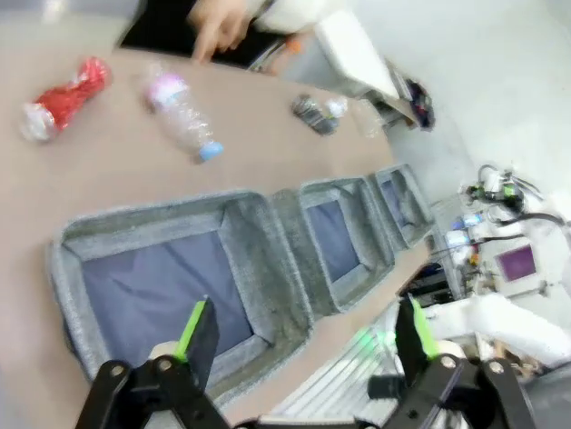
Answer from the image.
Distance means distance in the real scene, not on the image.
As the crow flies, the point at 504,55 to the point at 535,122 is 0.79 m.
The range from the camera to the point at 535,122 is 2.64 m.
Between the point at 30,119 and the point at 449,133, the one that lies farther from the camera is the point at 449,133.
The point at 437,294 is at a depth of 1.96 m.
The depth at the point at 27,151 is 0.30 m.
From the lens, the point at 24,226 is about 0.28 m away.
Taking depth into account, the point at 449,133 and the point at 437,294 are 2.12 m apart.
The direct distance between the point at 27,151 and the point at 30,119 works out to 0.04 m.
